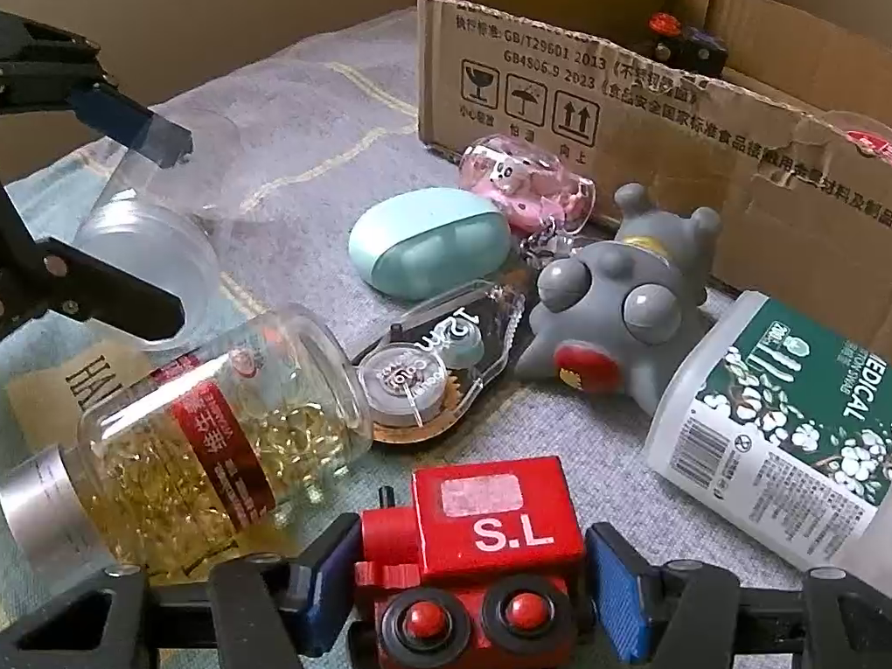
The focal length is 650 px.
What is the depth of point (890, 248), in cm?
18.1
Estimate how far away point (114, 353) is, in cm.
20.7
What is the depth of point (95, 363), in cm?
20.4
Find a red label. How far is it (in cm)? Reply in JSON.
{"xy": [205, 414], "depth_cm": 13.8}
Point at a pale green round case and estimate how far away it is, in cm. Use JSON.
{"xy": [428, 240], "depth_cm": 22.2}
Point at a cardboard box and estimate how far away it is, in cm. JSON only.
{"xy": [827, 229], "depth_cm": 19.5}
